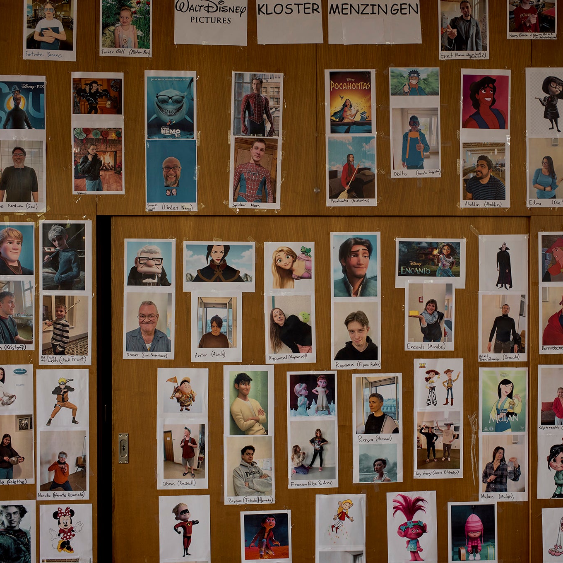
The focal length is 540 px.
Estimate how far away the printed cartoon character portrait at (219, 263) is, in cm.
240.0
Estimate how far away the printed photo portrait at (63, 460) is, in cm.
236.9
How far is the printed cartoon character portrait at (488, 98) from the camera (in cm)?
242.8
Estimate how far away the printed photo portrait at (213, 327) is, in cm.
240.6
